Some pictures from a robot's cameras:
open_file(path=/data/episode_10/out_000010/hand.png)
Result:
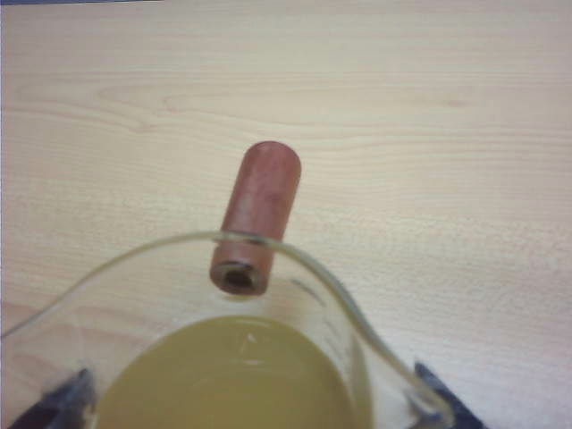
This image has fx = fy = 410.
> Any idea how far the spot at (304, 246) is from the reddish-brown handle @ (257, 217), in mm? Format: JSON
{"result_mm": 48}
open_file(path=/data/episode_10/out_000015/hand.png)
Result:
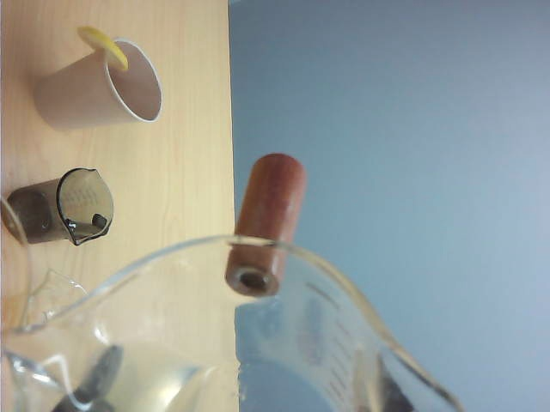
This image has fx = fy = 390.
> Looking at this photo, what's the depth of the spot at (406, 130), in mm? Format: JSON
{"result_mm": 782}
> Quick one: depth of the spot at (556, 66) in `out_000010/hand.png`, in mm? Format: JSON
{"result_mm": 238}
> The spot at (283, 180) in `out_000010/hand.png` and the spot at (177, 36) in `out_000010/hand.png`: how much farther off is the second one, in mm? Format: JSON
{"result_mm": 219}
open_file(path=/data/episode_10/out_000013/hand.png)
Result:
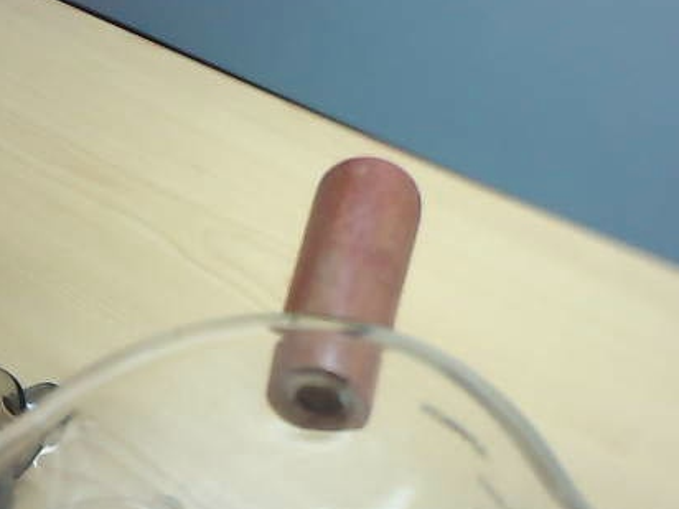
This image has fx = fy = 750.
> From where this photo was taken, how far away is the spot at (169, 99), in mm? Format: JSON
{"result_mm": 636}
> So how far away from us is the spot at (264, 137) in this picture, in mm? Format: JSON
{"result_mm": 610}
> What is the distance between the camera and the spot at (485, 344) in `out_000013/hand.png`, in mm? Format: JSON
{"result_mm": 451}
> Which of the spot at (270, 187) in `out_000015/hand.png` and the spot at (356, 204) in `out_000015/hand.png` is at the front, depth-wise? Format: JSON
{"result": "spot at (270, 187) in `out_000015/hand.png`"}
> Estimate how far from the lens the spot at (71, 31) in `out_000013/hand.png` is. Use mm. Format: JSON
{"result_mm": 709}
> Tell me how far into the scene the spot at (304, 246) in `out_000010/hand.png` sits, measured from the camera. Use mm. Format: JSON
{"result_mm": 151}
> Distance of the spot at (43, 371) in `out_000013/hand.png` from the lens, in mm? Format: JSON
{"result_mm": 393}
